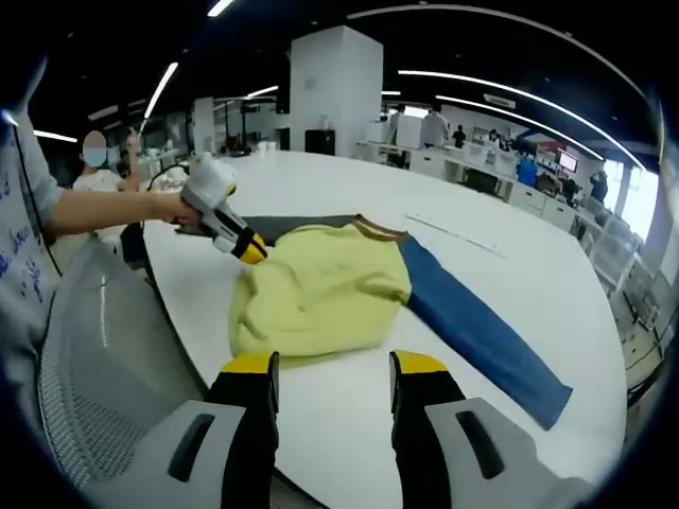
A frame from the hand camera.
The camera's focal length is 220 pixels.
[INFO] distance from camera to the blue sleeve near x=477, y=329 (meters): 0.26
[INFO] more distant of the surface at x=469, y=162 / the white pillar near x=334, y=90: white pillar near x=334, y=90
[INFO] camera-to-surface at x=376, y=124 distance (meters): 2.37
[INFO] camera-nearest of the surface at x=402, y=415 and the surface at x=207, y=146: surface at x=402, y=415
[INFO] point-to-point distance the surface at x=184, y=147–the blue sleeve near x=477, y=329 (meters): 6.31
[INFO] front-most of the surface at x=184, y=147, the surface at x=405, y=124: surface at x=405, y=124
